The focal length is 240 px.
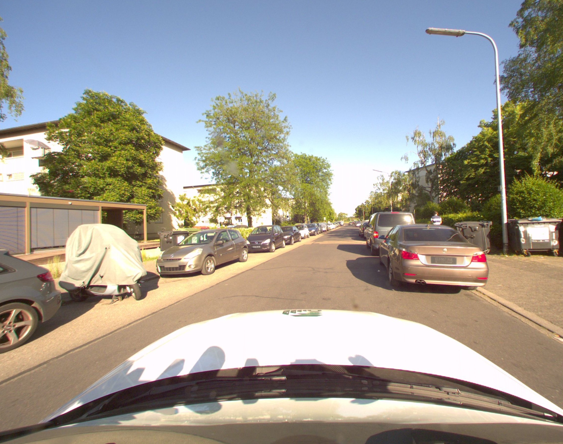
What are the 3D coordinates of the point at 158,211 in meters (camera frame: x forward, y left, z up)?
(23.51, 11.49, 0.97)

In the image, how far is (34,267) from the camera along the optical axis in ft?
12.8

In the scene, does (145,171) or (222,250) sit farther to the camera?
(145,171)

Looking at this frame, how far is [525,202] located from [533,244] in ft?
5.93

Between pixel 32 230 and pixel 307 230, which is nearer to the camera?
pixel 32 230

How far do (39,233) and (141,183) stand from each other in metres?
11.4

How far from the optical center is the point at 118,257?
17.5 feet

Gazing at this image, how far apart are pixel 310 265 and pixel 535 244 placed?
774cm

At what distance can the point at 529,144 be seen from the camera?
35.7 feet

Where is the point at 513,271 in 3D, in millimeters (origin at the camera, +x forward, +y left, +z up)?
(6079, -6343, -1324)

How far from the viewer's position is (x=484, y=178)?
1324 inches

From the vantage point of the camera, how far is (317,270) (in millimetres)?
7601

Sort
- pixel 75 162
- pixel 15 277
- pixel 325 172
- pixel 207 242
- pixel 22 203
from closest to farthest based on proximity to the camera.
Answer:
pixel 15 277
pixel 207 242
pixel 22 203
pixel 75 162
pixel 325 172

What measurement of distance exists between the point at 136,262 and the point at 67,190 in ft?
65.8

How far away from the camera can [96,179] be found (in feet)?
67.4

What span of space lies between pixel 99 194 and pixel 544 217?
28.6 meters

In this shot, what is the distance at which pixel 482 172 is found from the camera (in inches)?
1359

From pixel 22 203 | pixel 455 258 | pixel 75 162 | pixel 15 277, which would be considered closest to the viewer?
pixel 15 277

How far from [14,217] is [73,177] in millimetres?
10827

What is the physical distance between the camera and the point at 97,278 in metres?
5.45

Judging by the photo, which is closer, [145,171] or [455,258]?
[455,258]

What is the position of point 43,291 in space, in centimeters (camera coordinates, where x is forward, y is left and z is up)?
(387, 353, -103)

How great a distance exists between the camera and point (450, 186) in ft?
146
